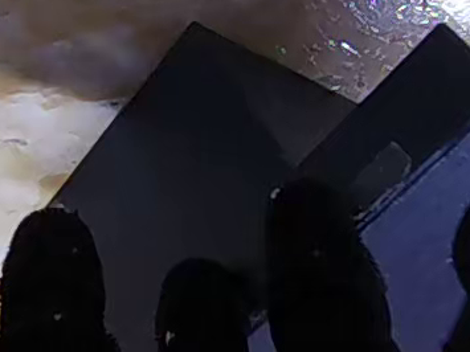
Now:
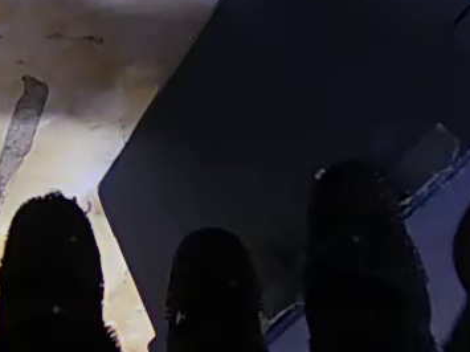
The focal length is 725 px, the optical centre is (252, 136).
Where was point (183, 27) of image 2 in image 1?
[98, 136]
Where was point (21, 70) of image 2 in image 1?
out of view
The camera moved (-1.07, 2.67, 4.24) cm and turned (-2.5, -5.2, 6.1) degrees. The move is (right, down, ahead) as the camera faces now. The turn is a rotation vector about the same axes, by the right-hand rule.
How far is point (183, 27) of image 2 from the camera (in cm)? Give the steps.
In image 1: (98, 136)
Lens distortion: small
Without the rotation = (98, 136) rotated by (2.5, 5.2, -6.1) degrees = (165, 117)
Shift in y = 117 - 27 = 90 px
Pixels from centre = 117 - 136 = -19 px
Depth = (focal length * move down - pixels from centre * move ahead) / shift = (725 * 2.67 - (-19) * 4.24) / 90 = (1935.75 - (-80.56)) / 90 = 2016.31 / 90 = 22.4 cm
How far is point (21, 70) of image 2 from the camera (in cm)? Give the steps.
In image 1: out of view, so can't triangulate
Estimated depth ~ 21.1 cm
